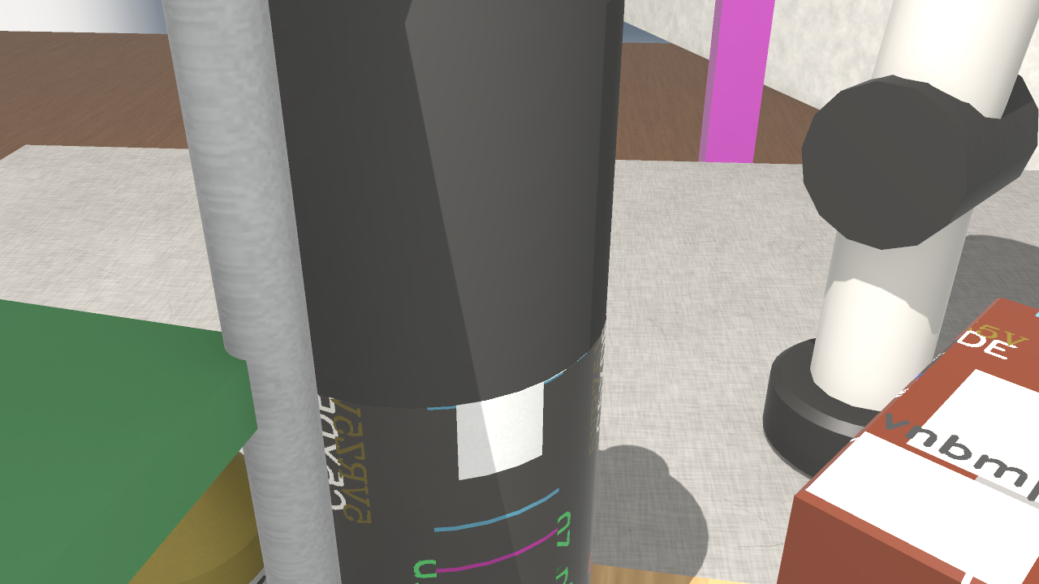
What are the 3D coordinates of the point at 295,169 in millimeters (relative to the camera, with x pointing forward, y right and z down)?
(164, -41, -23)

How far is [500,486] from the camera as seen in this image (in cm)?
19.9

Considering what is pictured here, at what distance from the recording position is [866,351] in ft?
1.237

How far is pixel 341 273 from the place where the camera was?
171 mm

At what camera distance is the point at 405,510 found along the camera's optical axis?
0.197 metres

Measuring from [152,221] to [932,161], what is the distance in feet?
1.734

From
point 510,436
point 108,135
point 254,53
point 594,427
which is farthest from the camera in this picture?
point 108,135

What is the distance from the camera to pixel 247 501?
24.6 centimetres

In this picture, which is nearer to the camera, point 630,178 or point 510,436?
point 510,436

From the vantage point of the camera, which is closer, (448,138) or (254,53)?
(254,53)

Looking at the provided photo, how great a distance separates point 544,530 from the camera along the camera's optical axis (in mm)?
214

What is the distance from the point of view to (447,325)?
175 millimetres

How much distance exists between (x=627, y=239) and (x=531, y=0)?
476 mm

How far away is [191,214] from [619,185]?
1.081 feet

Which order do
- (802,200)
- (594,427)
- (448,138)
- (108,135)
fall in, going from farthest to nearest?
(108,135) → (802,200) → (594,427) → (448,138)

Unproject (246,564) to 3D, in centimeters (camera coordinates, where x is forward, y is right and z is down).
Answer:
(24.2, -7.5, 7.4)

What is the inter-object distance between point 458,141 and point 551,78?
21 millimetres

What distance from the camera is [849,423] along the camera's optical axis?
14.96 inches

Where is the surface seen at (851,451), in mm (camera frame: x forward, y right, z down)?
(103, 39, 19)

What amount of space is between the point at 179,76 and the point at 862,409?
0.341 meters

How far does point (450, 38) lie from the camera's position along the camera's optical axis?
0.149 metres
